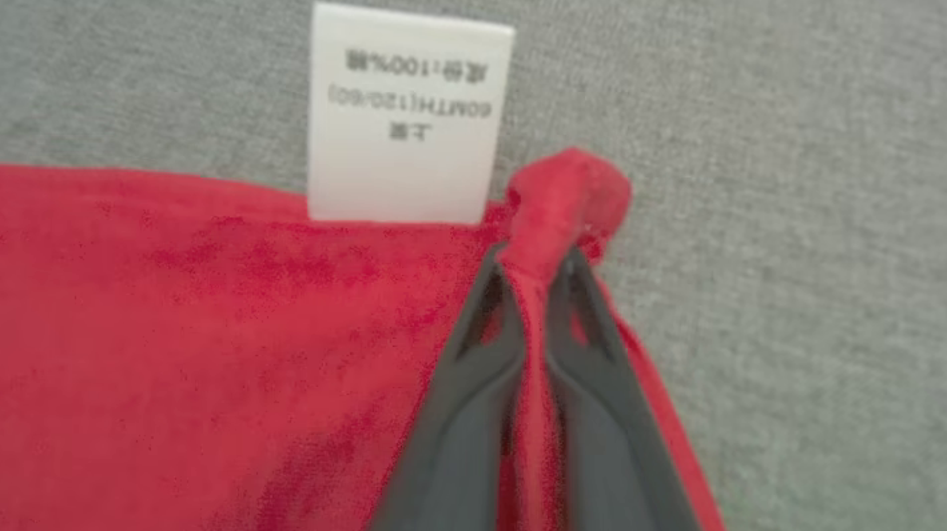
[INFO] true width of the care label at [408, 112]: 2.5 cm
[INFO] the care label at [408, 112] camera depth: 8.6 cm
